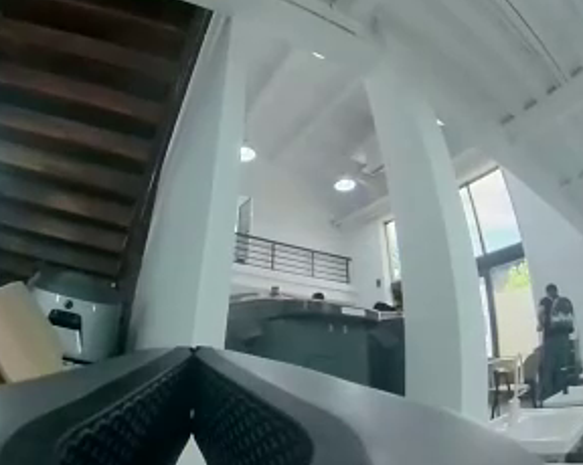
(1) how far away is the spot at pixel x=391, y=370 from the camera in this shot
Tell me briefly.
Solution: Close to 122 cm.
(2) Tell me the distance from the viewpoint to the spot at pixel x=270, y=233. Tell me briefly.
Solution: Looks like 317 cm.
(3) How far into the scene is the spot at pixel x=454, y=49, counting from the camera? Answer in a sentence.
Solution: It's 172 cm away.
(4) How far away does the spot at pixel x=201, y=373 sit from the point where this was shot? Answer in a sentence.
Solution: I'd say 10 cm.
(5) depth of the spot at pixel x=81, y=154
Answer in a sentence.
Solution: It's roughly 157 cm from the lens.
